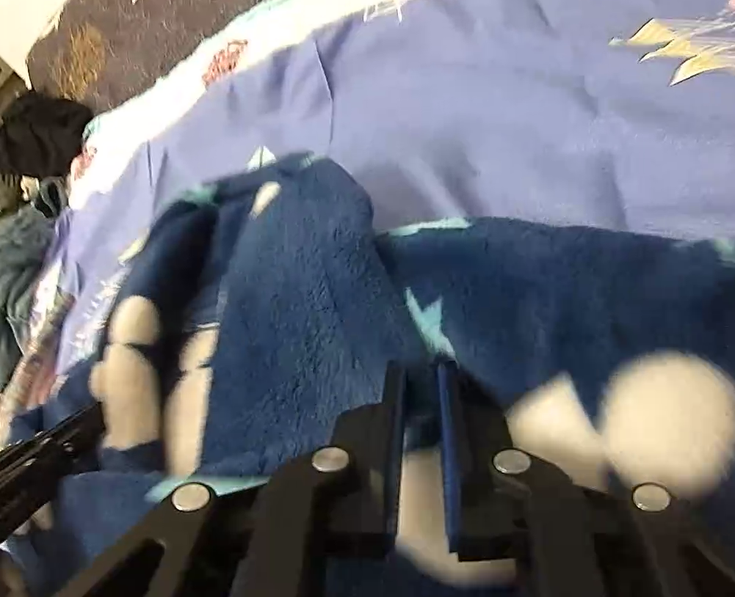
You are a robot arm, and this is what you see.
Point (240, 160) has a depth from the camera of 0.490m.
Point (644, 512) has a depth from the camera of 0.060m.
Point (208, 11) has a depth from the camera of 0.697m.
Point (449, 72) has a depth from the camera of 0.351m.
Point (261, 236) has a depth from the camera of 0.197m.
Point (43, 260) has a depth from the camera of 0.753m.
